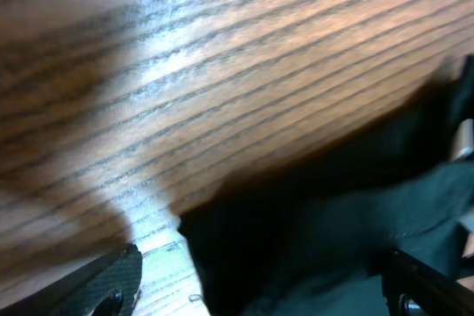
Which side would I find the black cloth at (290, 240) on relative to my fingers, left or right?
From what I can see, right.
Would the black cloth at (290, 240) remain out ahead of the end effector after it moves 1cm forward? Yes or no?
yes
